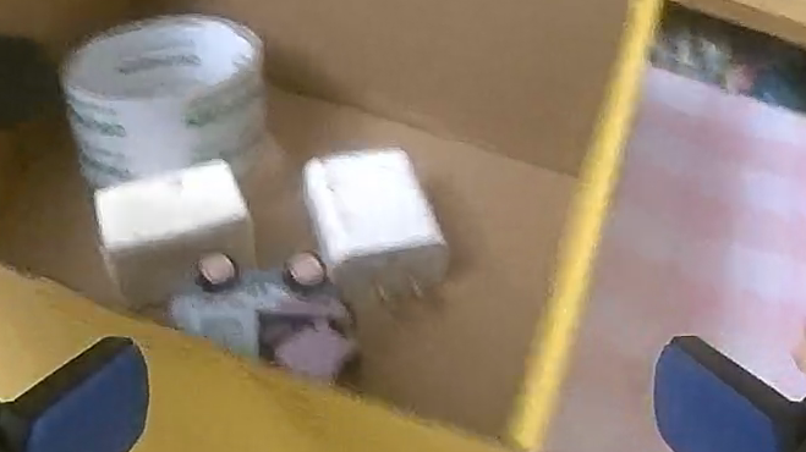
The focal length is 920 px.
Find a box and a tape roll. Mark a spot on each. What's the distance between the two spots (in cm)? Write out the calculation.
Box: at (484, 44), depth ≈ 37.0 cm
Tape roll: at (137, 127), depth ≈ 32.6 cm
Difference across the image ≈ 13.5 cm
Depth difference = 37.0 − 32.6 = 4.4 cm
Distance = √(difference across the image² + depth difference²) = √(13.5² + 4.4²) = 14.2 cm
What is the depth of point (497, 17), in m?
0.359
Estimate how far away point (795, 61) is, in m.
0.527
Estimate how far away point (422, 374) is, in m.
0.320
